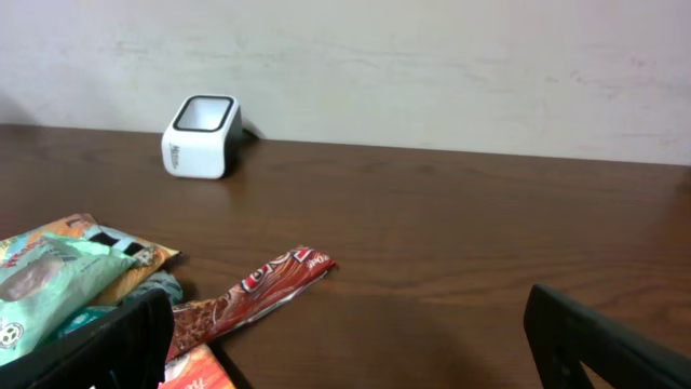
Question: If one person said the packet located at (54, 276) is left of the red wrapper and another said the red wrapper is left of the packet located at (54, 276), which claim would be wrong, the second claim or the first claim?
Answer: the second claim

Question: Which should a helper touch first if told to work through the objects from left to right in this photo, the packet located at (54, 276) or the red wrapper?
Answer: the packet

